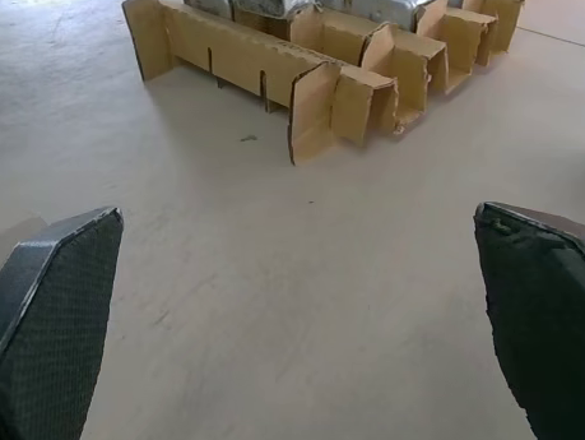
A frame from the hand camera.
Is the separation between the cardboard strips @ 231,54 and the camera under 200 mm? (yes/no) no
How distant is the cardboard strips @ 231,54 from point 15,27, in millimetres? That's roughly 224 mm.
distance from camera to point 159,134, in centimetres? Depth: 26.4 cm.
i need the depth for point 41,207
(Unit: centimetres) It's roughly 22.4 cm from the lens.
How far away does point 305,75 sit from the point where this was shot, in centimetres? Roughly 21.8 cm.
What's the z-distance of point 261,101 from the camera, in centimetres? 28.6 cm from the camera.
